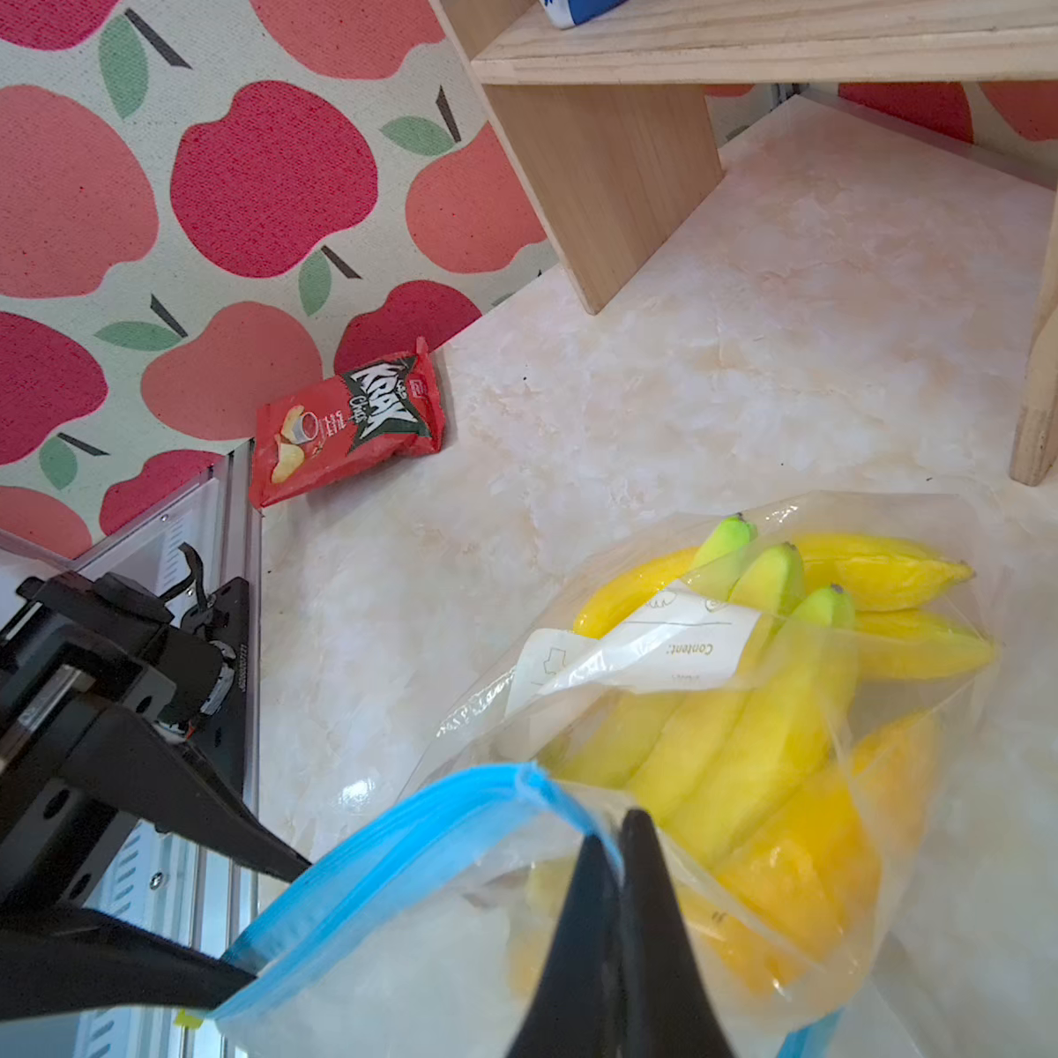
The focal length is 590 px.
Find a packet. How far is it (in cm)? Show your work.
Pixel: (370, 413)
Edge pixels: (255, 450), (439, 391)
Apparent size = sqrt((439 - 255)^2 + (450 - 391)^2) = 193 px
True size ≈ 19.0 cm
Depth = focal length * true size / apparent size = 590 * 19.0 / 193 = 58.1 cm
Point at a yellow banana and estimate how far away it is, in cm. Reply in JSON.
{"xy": [922, 633], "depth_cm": 26.1}
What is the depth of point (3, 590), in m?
0.37
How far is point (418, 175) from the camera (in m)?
0.61
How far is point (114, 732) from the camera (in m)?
0.16
